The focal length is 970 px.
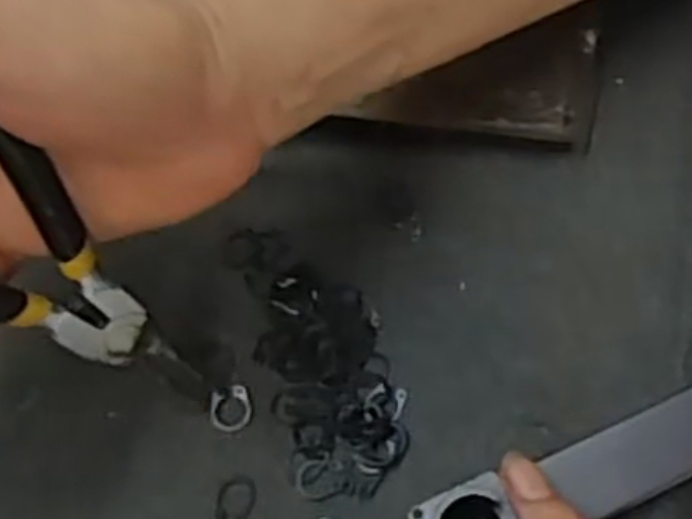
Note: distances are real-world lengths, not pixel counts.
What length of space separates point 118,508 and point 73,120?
0.14m

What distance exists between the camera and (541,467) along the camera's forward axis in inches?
10.83

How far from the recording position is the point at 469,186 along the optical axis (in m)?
0.32

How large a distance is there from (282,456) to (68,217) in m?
0.10

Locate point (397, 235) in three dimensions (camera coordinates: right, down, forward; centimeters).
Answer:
(1.8, -0.8, 32.7)

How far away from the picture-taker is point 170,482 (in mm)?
321

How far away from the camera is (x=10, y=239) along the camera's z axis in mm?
272

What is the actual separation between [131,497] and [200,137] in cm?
13.2

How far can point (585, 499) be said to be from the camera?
270 millimetres

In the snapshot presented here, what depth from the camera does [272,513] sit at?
1.017 ft

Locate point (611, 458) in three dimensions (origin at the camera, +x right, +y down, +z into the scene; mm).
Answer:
(77, 58, 274)

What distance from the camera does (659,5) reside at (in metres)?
0.32

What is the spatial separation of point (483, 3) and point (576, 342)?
10.9 centimetres

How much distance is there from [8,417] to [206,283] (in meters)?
0.07

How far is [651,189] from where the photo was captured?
30.7 cm

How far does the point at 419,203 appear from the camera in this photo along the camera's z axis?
0.33 m

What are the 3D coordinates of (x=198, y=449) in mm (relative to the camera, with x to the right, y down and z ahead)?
(-41, 58, 321)

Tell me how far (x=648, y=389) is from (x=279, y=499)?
0.12m
